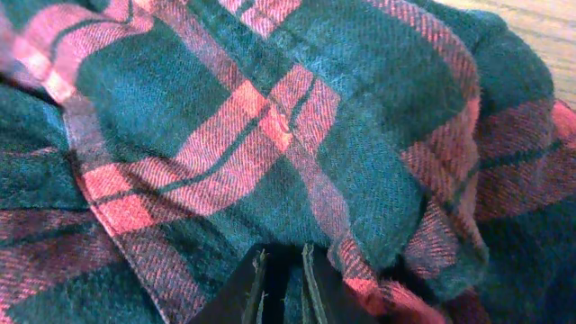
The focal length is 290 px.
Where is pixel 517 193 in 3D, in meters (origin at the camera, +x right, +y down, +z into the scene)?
(0.071, 0.010, 0.088)

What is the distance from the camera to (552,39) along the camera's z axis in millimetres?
137

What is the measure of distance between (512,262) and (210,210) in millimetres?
95

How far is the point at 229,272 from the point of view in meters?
0.094

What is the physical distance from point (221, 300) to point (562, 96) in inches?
6.16

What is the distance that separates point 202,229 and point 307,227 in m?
0.037

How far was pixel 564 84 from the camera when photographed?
12.6 centimetres

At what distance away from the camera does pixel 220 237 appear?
100 mm

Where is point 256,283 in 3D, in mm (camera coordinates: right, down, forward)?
(-7, 29, 69)

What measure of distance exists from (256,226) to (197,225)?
22 mm

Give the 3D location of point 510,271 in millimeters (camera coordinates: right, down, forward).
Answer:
(66, 32, 84)

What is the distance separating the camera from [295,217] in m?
0.091

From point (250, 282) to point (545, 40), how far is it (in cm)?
17.2

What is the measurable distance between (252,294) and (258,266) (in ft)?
0.042

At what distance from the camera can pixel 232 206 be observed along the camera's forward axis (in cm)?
9.9

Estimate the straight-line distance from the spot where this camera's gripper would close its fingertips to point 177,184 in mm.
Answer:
48

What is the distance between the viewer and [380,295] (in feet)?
0.220

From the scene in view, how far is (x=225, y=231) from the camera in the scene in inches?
3.90

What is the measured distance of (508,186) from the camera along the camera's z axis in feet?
0.290
